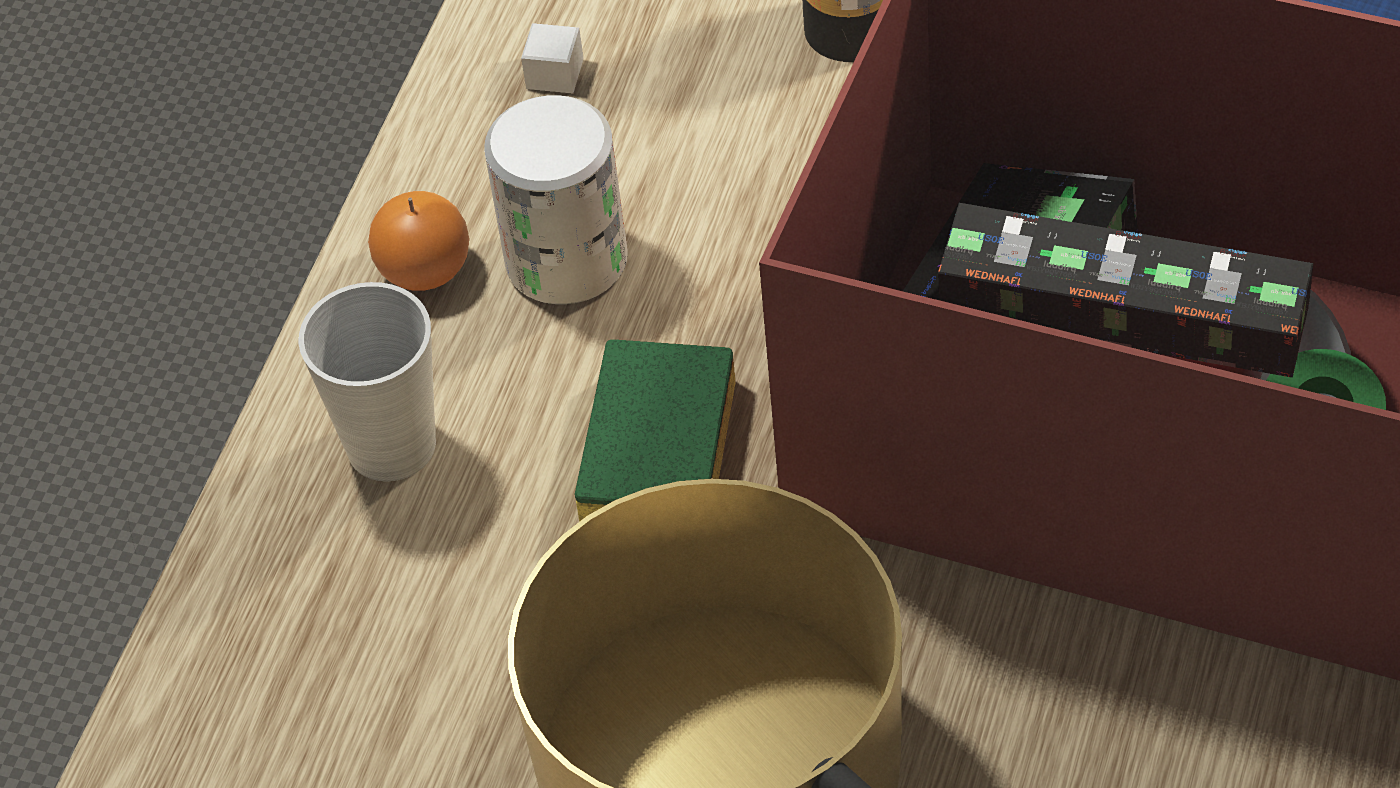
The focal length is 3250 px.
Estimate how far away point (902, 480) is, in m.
1.757
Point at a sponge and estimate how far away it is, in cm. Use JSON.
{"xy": [654, 419], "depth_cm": 183.9}
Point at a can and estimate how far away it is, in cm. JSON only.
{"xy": [557, 199], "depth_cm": 185.6}
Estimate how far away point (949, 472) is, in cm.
173.5
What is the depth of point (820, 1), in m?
2.006
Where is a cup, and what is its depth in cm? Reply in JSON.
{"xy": [369, 350], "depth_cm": 185.3}
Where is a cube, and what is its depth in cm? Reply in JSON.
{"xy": [552, 58], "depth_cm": 201.8}
